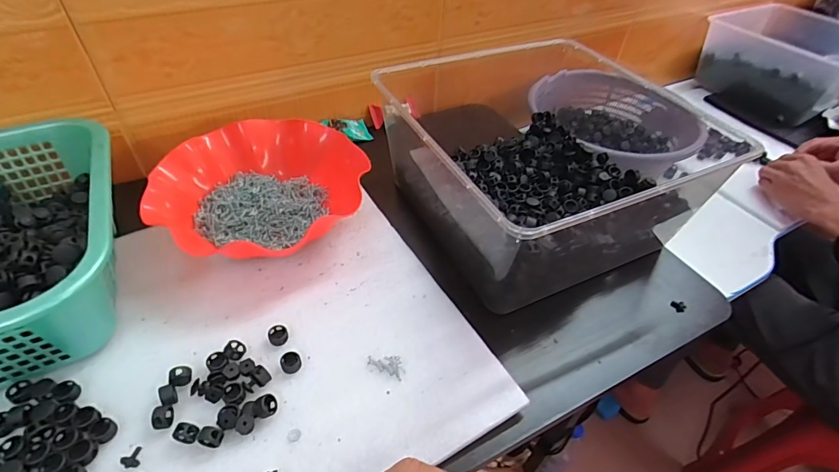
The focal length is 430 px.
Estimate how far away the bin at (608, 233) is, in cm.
51.0
